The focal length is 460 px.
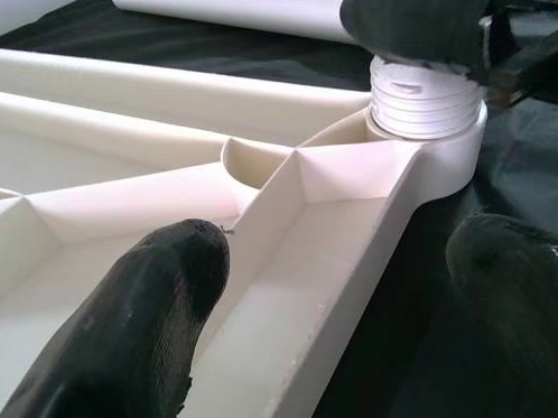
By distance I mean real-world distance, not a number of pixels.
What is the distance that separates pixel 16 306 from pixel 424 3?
0.21m

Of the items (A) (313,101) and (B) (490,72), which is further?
(A) (313,101)

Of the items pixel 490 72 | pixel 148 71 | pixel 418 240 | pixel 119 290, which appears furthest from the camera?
pixel 148 71

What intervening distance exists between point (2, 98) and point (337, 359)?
0.30 metres

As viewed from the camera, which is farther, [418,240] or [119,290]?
[418,240]

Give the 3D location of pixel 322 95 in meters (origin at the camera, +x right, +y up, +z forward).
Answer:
(0.023, 0.060, 0.240)

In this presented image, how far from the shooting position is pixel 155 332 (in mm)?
65

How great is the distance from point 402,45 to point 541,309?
12.4cm

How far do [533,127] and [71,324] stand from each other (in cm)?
25.3

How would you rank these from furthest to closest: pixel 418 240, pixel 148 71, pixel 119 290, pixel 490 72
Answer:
pixel 148 71
pixel 418 240
pixel 490 72
pixel 119 290

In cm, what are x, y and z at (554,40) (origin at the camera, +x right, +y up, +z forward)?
(9.7, 6.0, 15.4)

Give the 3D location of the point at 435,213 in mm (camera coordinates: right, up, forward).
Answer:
(73, -2, 207)

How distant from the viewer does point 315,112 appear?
9.65 inches

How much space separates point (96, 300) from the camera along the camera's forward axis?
0.07 metres

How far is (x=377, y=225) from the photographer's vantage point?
0.17 m

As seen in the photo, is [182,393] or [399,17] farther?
[399,17]

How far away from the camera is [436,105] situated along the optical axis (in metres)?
0.19

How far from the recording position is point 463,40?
144mm

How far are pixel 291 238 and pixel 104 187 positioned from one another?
9.5 centimetres

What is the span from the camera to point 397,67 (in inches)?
7.27

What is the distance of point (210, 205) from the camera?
0.688ft

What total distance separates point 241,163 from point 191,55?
214 mm

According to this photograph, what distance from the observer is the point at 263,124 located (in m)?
0.27
